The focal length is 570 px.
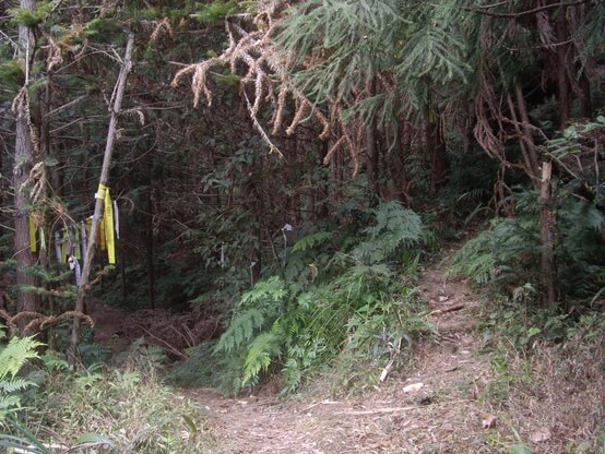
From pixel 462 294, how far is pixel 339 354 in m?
1.55

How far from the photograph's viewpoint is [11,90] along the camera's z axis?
547 centimetres

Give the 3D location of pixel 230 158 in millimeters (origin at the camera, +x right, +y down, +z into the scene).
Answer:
(-959, -914, 7687)

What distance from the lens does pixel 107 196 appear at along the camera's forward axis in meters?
5.72

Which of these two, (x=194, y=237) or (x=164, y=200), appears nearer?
(x=194, y=237)

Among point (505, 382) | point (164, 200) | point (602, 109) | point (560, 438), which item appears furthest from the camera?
point (164, 200)

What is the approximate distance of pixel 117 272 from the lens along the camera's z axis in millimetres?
14885

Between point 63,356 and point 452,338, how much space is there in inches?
145

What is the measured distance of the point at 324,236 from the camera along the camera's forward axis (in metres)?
7.14

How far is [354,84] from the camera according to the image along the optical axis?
18.0 ft

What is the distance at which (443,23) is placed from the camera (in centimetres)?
467

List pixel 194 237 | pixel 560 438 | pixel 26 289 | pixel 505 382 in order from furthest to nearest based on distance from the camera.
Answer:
pixel 194 237 > pixel 26 289 > pixel 505 382 > pixel 560 438

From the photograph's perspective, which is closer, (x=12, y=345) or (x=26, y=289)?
(x=12, y=345)

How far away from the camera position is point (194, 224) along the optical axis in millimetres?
10852

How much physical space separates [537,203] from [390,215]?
2121mm

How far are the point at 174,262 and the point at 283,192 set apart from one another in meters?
5.53

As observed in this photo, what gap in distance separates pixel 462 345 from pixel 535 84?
196 inches

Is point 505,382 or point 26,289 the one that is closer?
point 505,382

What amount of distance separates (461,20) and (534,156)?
1.70m

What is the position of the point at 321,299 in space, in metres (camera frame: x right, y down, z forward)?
(0.21, 0.81, 6.38)

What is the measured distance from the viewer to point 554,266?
500cm

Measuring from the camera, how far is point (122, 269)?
45.4 ft

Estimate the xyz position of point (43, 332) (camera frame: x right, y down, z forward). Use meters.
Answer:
(-2.63, 1.07, 5.80)
